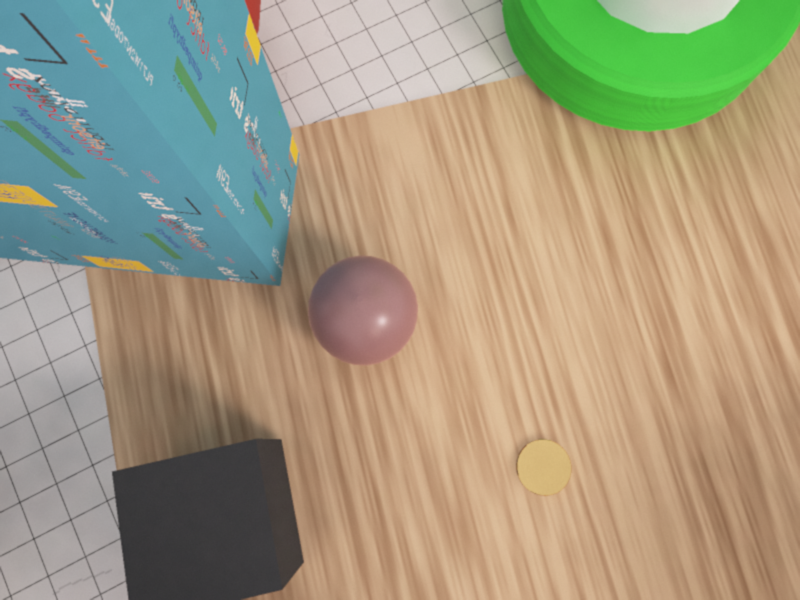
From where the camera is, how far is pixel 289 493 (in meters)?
0.242

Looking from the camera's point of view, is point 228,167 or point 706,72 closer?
point 228,167

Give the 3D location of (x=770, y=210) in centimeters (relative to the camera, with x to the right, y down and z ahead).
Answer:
(15.1, -3.6, 26.8)

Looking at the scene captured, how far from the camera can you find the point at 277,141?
0.760ft

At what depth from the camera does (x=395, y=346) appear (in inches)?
9.04

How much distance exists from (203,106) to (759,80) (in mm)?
240

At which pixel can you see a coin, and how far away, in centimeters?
[543, 467], 24.6 centimeters

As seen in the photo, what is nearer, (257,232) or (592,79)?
(257,232)

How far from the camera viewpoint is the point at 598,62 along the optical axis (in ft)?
0.799

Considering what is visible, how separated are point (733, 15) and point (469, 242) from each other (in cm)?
12.9

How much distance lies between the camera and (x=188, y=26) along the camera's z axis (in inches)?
5.50

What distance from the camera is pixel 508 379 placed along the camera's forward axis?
0.254 meters

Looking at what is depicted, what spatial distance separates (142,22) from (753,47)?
8.75 inches

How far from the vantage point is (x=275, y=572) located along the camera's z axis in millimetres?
197

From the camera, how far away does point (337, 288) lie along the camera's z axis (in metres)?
0.223

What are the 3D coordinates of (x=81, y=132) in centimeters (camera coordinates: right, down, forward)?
(-6.5, -3.4, 13.4)

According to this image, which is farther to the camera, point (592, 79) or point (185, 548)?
point (592, 79)

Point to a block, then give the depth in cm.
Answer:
(209, 524), 20.0 cm

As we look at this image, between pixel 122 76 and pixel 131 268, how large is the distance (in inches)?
6.22
